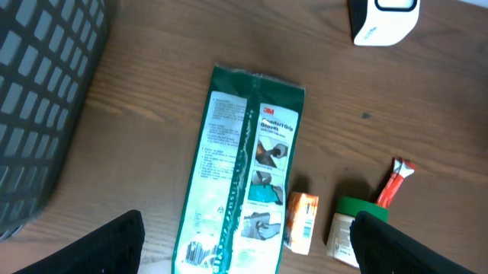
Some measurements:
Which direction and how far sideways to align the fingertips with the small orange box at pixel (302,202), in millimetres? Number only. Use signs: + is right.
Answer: +74
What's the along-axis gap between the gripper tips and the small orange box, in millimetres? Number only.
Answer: 181
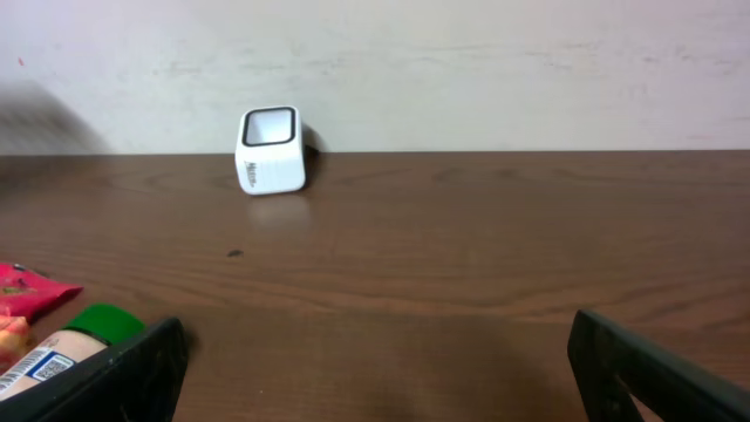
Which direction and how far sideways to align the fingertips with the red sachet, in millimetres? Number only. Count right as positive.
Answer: -314
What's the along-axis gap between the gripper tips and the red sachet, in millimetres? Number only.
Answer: 209
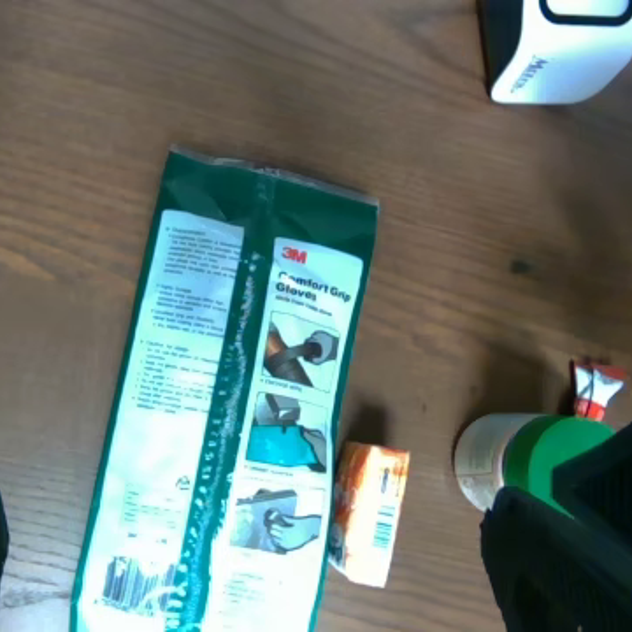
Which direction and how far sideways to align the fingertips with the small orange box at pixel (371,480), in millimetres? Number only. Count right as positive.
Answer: +74
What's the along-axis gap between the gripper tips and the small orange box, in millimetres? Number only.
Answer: 177
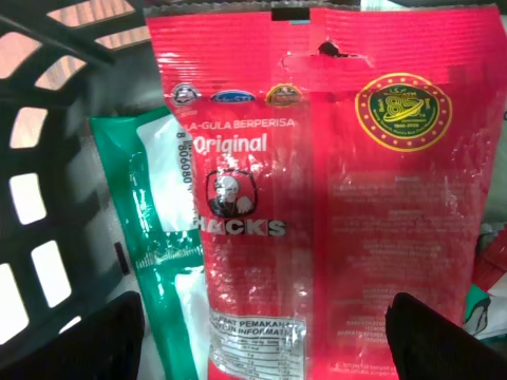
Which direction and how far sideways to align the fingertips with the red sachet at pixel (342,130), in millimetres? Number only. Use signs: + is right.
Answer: +26
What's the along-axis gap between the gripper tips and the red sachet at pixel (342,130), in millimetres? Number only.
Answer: 34
